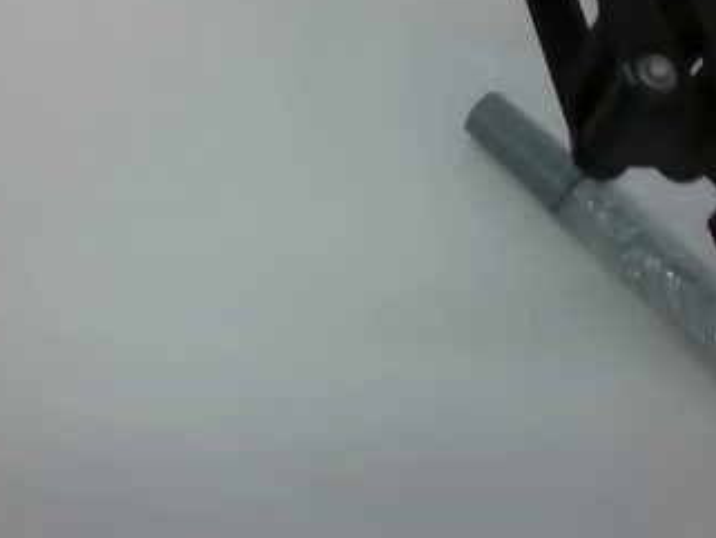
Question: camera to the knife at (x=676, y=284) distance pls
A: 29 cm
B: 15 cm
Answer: A

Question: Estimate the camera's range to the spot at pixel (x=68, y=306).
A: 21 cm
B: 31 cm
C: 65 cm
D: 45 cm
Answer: B

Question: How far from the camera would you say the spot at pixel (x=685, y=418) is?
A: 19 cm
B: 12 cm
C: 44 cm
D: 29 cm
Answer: D

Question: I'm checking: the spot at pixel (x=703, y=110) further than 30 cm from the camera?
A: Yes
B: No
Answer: B

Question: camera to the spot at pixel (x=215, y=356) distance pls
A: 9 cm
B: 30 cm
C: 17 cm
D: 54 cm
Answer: B

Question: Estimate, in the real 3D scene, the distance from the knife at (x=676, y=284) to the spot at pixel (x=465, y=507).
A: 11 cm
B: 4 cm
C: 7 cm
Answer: C

